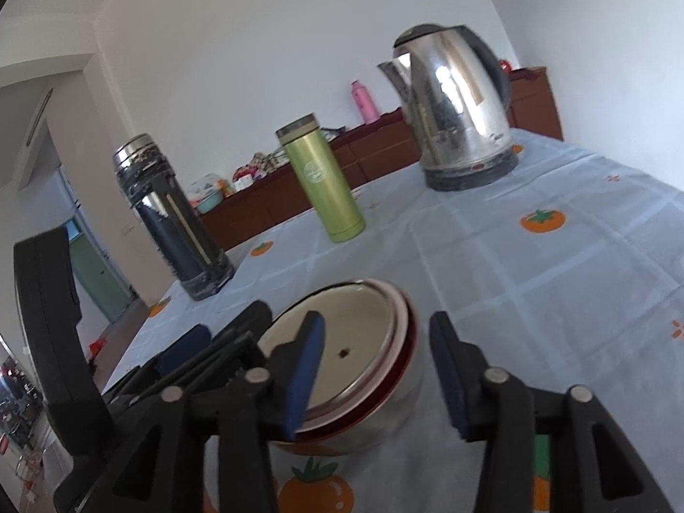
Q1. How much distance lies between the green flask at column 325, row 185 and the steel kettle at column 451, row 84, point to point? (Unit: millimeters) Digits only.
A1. 224

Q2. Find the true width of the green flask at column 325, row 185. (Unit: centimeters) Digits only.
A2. 5.8

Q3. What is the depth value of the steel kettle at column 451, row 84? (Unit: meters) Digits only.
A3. 0.355

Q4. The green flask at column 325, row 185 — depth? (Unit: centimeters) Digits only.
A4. 39.4

